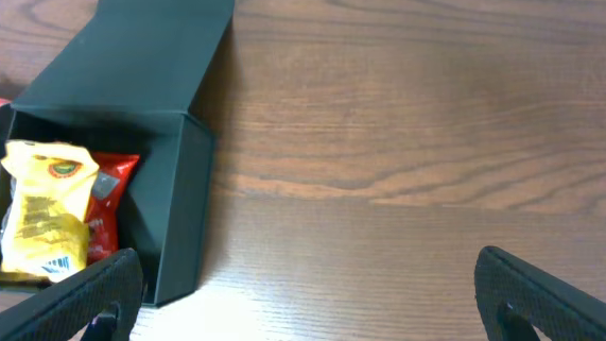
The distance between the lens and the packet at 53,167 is 13.0 in.
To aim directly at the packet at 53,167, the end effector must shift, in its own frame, down.
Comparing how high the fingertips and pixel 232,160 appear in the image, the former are lower.
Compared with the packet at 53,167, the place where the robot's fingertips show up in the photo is lower.
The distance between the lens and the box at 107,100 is 14.0 in.
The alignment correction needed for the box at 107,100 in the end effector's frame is 8.0 in to the left and 1.2 in down.
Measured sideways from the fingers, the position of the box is 8.0 in to the left.
